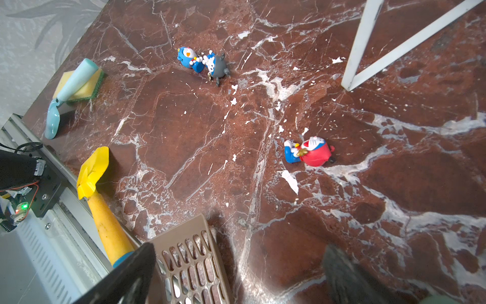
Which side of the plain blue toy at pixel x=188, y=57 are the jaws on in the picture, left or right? right
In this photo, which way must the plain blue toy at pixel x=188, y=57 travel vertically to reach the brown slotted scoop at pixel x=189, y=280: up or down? down
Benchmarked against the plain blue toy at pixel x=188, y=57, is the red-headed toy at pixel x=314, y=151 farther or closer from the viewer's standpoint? closer
